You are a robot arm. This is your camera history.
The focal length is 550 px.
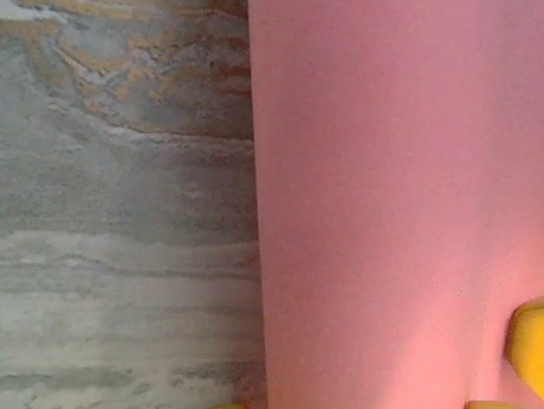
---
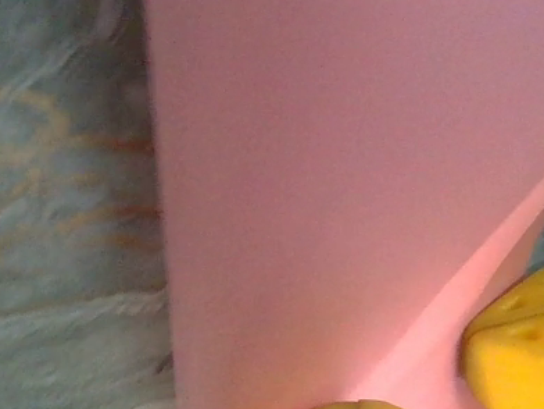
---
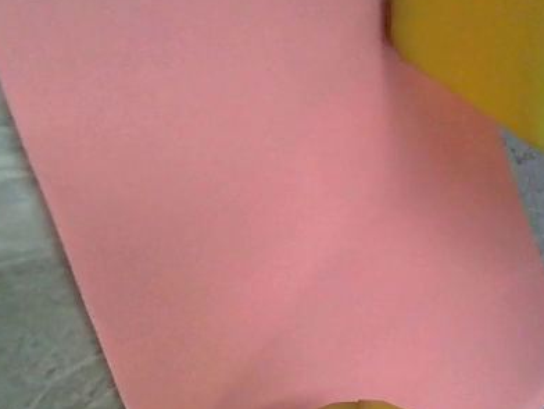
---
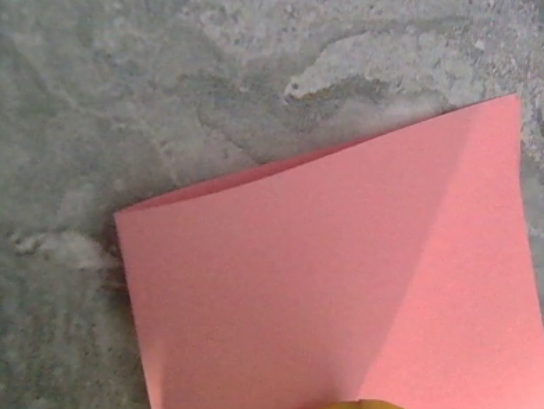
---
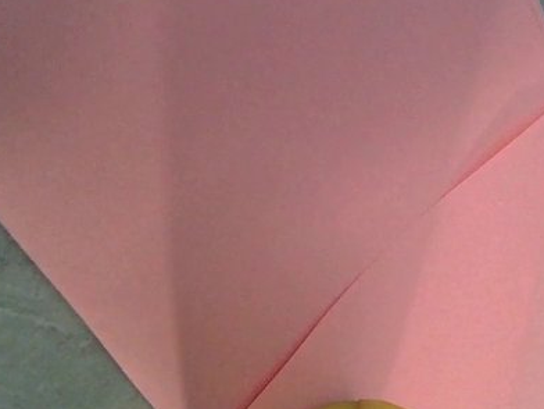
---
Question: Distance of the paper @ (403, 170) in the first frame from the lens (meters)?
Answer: 0.079 meters

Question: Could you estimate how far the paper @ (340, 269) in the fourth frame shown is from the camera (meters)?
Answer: 0.086 meters

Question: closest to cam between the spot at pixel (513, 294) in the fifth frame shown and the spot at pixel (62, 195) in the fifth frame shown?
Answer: the spot at pixel (62, 195) in the fifth frame shown

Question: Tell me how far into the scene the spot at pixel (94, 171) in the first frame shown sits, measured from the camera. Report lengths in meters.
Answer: 0.078 meters

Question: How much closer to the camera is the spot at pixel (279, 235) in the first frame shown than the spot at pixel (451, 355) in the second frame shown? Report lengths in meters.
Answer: 0.036 meters

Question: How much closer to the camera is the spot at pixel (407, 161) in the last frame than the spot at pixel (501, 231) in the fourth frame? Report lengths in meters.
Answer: 0.024 meters

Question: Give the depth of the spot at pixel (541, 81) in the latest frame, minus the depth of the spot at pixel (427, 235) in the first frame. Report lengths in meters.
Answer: 0.023 meters

